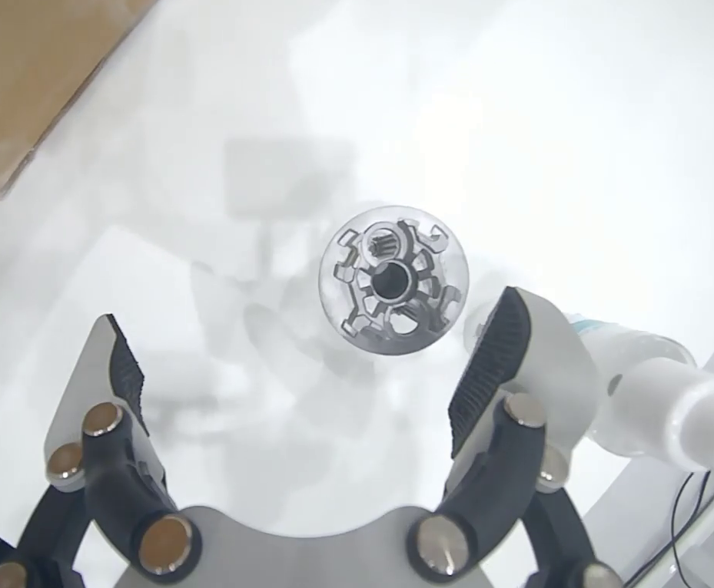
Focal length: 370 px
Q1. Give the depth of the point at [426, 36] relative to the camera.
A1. Depth: 185 millimeters.

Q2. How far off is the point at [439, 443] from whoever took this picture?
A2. The camera is 217 millimeters from the point at [439, 443].

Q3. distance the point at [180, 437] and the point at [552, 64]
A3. About 286 millimeters.

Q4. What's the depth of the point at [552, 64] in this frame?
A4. Looks like 192 millimeters.

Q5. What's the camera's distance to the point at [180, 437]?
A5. Estimated at 203 millimeters.

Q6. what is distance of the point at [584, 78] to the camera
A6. The point at [584, 78] sits about 194 millimeters away.

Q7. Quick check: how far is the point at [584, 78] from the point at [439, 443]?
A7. Around 215 millimeters, point to point.

